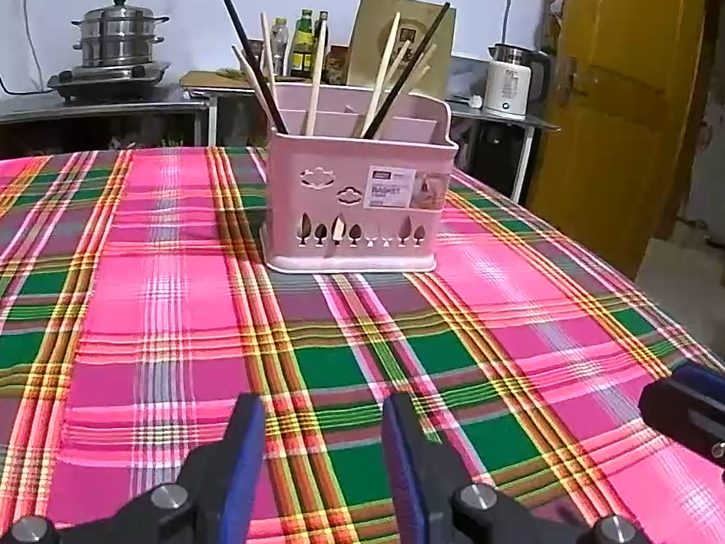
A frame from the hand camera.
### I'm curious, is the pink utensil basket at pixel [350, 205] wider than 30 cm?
No.

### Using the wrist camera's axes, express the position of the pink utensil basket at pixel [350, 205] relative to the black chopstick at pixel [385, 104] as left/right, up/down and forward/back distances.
Left by 2.6 cm / down by 7.5 cm / forward by 2.4 cm.

